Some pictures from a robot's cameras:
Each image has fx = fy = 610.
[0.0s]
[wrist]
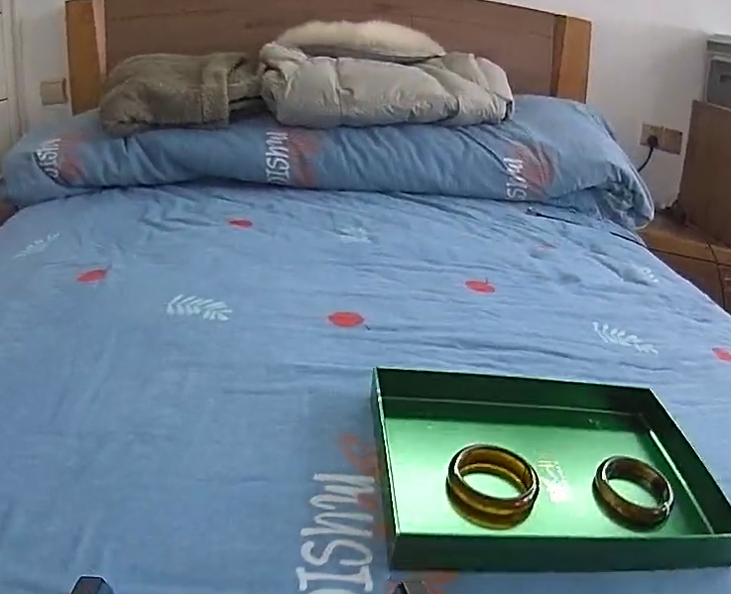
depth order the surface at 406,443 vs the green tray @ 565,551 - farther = surface at 406,443
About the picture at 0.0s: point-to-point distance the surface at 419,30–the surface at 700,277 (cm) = 108.9
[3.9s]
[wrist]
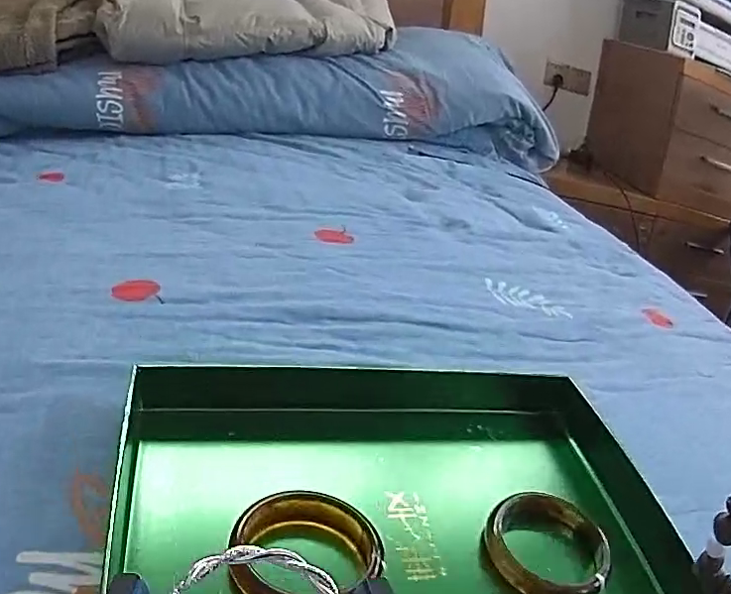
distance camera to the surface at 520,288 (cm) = 66.1
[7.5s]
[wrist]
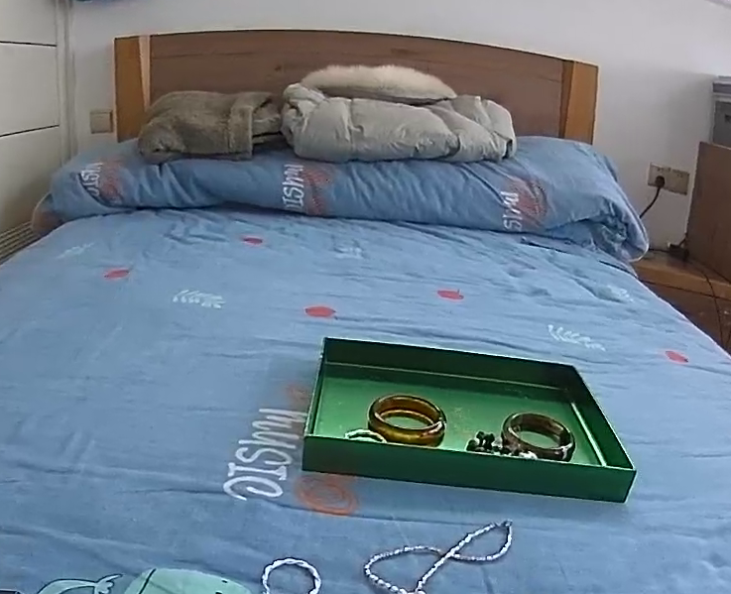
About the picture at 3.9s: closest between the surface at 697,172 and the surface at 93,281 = surface at 93,281
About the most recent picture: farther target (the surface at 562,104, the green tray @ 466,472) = surface at 562,104
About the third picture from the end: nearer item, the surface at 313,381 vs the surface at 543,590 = surface at 543,590
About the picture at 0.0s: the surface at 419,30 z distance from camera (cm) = 170.5
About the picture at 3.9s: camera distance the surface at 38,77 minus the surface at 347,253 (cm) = 34.9
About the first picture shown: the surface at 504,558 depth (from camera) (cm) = 38.1
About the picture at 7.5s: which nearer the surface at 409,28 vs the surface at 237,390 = surface at 237,390
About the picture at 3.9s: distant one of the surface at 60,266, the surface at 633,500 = surface at 60,266
